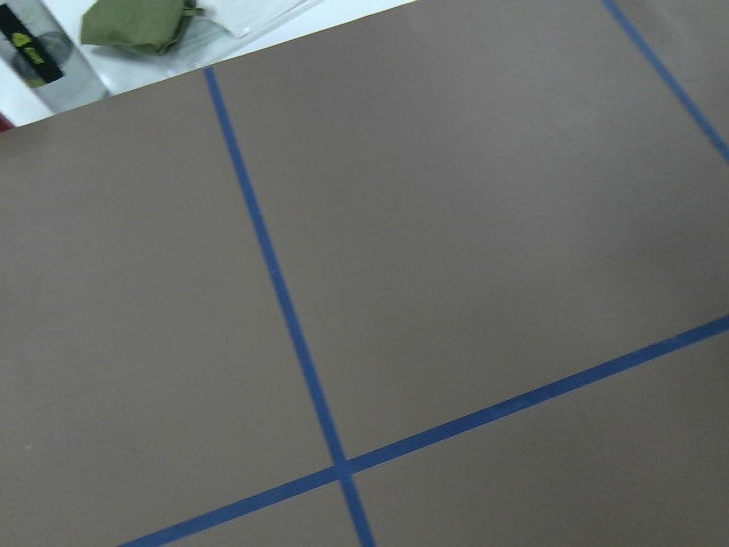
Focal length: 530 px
Let me know the depth of the spot at pixel [267, 117].
Roughly 499 mm
Let me know the depth of the spot at pixel [343, 299].
Roughly 429 mm
Let me know the depth of the spot at pixel [324, 111].
Roughly 498 mm
Let me know the depth of the spot at pixel [297, 145].
Roughly 486 mm
Let me know the depth of the spot at pixel [545, 394].
Roughly 390 mm
Let me know the depth of the spot at pixel [107, 527].
Roughly 377 mm
depth from camera for the spot at pixel [423, 425]
Roughly 388 mm
what is distance between the spot at pixel [545, 394] and the spot at pixel [267, 117]
Roughly 344 mm
